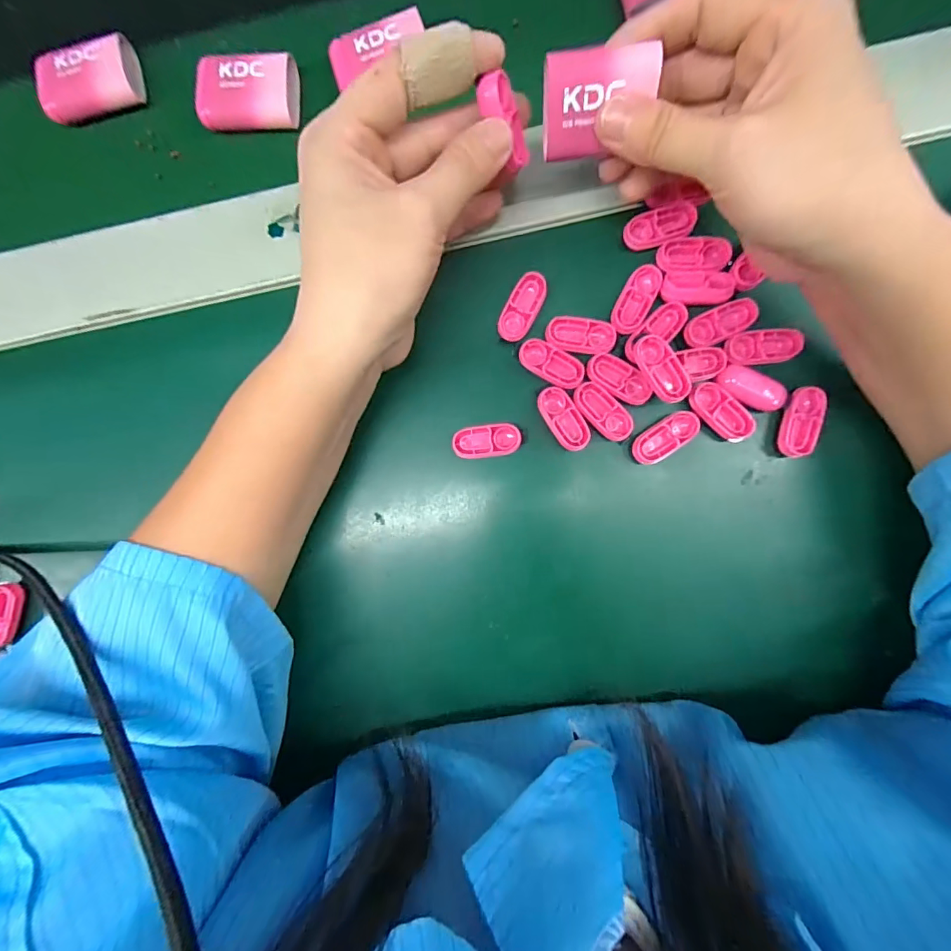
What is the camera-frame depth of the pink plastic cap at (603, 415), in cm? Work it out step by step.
Opposite edges: (578, 387), (628, 437)
Physical size parallel to the image plane ~ 3.5 cm
Apparent size = sqrt((628 - 578)**2 + (437 - 387)**2) = 71 px
Focal length ~ 460 px
Distance from the camera = focal length * physical size / apparent size = 460 * 3.5 / 71 = 22.7 cm
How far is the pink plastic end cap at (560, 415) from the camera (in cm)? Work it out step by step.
Opposite edges: (544, 389), (582, 449)
Physical size parallel to the image plane ~ 3.6 cm
Apparent size = sqrt((582 - 544)**2 + (449 - 389)**2) = 71 px
Distance from the camera = focal length * physical size / apparent size = 460 * 3.6 / 71 = 23.3 cm
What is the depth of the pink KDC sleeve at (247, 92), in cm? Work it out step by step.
Opposite edges: (194, 92), (300, 92)
Physical size parallel to the image plane ~ 5.5 cm
Apparent size = 300 - 194 = 106 px
Distance from the camera = focal length * physical size / apparent size = 460 * 5.5 / 106 = 23.9 cm
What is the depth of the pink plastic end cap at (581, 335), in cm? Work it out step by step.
Opposite edges: (545, 333), (617, 338)
Physical size parallel to the image plane ~ 3.6 cm
Apparent size = sqrt((617 - 545)**2 + (338 - 333)**2) = 72 px
Distance from the camera = focal length * physical size / apparent size = 460 * 3.6 / 72 = 23.0 cm
